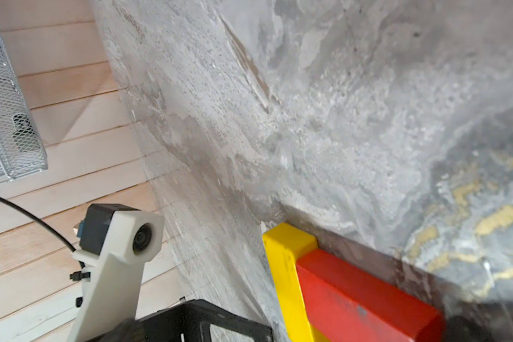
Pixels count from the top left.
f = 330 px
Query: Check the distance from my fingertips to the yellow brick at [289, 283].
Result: Around 2.3 inches, I'd say.
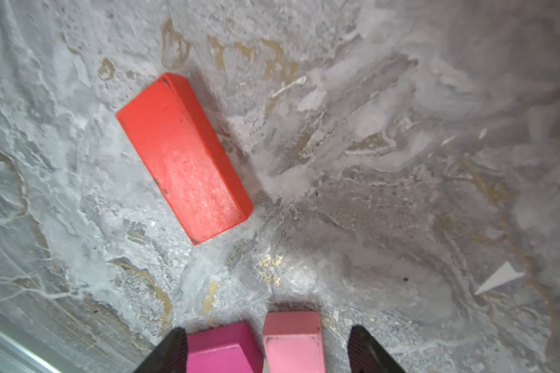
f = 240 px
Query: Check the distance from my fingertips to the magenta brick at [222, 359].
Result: Around 1.8 inches, I'd say.
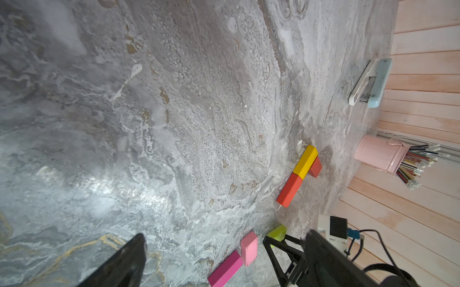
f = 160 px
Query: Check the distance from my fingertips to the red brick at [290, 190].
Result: Around 9.3 inches, I'd say.
